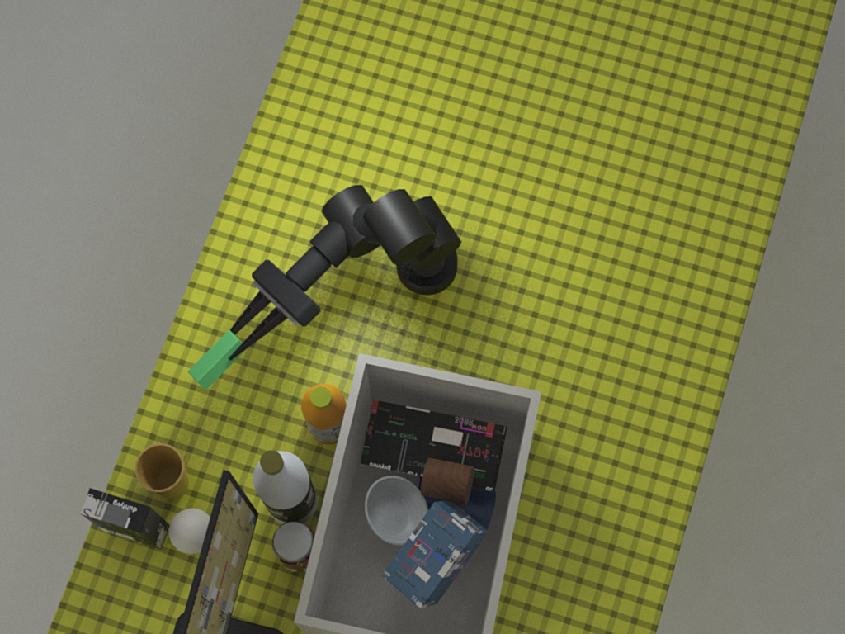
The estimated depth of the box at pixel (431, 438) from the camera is 7 feet.
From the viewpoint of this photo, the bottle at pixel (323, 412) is 7 feet away.
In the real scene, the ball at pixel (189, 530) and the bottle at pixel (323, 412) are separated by 1 foot, point to point.
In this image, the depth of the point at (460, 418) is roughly 7 feet.
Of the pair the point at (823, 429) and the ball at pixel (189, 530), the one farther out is the point at (823, 429).
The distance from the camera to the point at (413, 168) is 8 feet.
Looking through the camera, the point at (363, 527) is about 7 feet away.
